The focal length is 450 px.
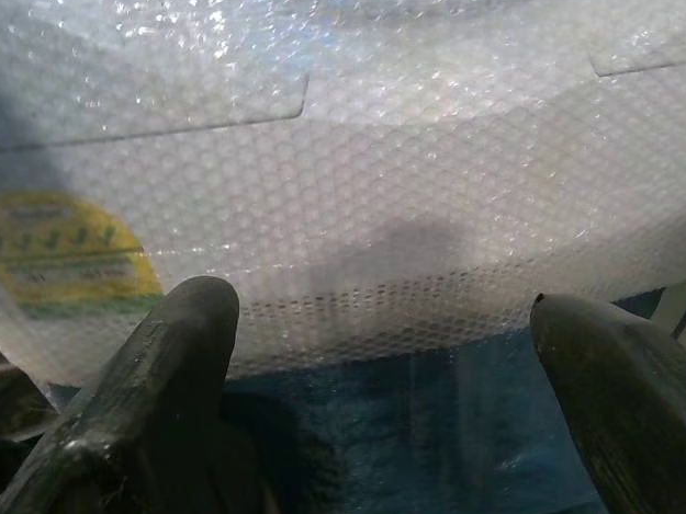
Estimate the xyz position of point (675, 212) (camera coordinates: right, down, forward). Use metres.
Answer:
(0.208, -0.028, 0.276)

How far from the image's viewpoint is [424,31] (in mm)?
187

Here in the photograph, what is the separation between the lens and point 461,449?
36.4 centimetres

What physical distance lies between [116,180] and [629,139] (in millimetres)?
257

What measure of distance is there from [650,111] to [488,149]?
90 millimetres

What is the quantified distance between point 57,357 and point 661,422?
0.309m

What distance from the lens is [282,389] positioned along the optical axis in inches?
12.42

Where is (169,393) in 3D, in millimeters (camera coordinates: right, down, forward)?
(-24, 19, 63)

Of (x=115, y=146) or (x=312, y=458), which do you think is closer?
(x=115, y=146)

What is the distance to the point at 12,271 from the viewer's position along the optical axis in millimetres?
233

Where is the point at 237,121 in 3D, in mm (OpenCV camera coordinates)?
(-46, -59, 195)

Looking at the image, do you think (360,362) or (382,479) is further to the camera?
(382,479)

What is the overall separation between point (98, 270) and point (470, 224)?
19.9 centimetres

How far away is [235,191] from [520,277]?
17.7cm

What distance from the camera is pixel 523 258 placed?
0.868 ft

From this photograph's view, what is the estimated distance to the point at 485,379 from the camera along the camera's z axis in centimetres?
33.5

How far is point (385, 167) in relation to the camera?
21.6cm

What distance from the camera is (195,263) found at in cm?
23.8

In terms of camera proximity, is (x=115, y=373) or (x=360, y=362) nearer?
(x=115, y=373)

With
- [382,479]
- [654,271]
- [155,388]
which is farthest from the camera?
[382,479]

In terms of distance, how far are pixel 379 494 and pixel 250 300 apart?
0.746 feet

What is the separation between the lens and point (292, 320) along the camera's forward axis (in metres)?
0.271

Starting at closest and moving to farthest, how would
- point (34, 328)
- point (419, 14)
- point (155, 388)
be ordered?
point (155, 388) < point (419, 14) < point (34, 328)
